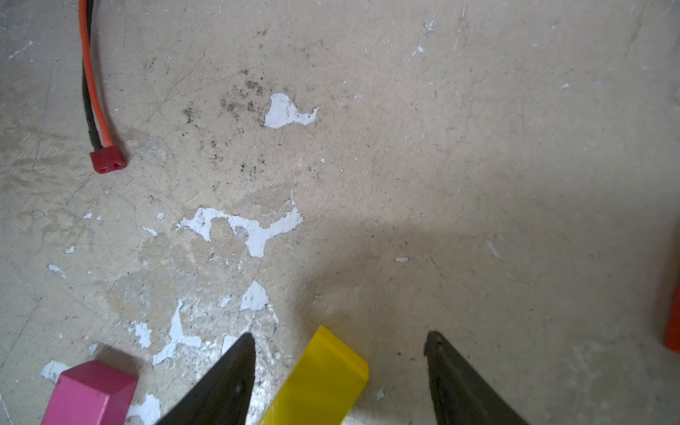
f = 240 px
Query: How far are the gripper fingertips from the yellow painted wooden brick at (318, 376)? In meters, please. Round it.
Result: I estimate 0.02 m.
